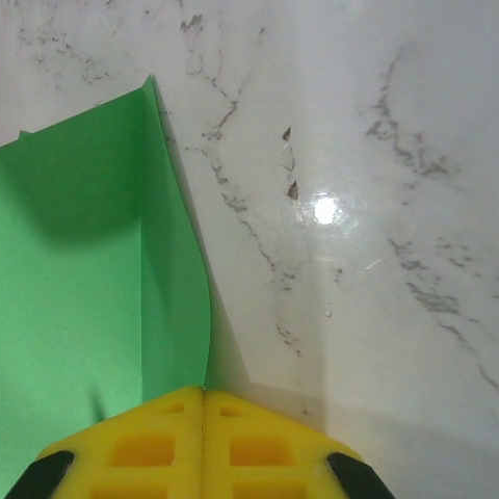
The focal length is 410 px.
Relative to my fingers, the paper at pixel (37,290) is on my left.
